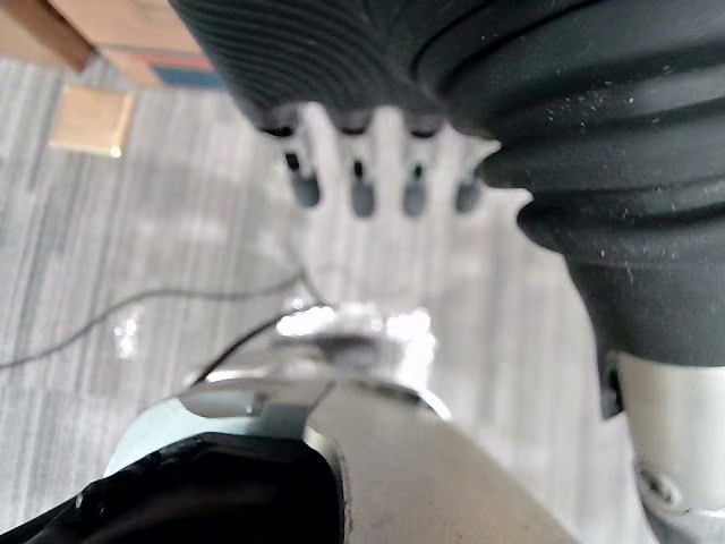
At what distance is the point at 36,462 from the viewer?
522 millimetres

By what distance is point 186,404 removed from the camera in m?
0.099

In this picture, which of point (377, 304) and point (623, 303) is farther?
point (377, 304)

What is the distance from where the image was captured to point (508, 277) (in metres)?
0.592

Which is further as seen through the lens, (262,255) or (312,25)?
(262,255)

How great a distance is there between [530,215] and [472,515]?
7.1cm

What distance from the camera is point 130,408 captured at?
0.540m

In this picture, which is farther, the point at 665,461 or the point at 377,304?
the point at 377,304

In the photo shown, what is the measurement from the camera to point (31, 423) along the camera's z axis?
0.527m

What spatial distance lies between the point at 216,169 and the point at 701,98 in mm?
645

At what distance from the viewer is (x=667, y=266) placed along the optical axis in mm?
60

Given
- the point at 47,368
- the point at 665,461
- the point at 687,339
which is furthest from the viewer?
the point at 47,368

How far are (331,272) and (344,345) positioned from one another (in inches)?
4.76

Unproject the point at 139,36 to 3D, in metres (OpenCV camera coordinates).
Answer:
(-0.328, -0.344, 0.482)

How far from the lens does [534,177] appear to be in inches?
2.49

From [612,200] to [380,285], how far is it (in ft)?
1.676

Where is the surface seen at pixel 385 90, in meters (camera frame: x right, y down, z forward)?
(0.003, -0.046, 0.083)

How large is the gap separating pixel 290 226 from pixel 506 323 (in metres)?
0.402

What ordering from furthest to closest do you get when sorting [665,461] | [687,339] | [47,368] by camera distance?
[47,368]
[665,461]
[687,339]

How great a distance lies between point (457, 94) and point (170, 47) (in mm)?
617

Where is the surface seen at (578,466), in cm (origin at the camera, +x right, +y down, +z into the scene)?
(34.4, 30.9, 57.8)

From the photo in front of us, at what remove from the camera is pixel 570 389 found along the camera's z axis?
0.588 m

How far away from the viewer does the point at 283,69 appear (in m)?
0.080
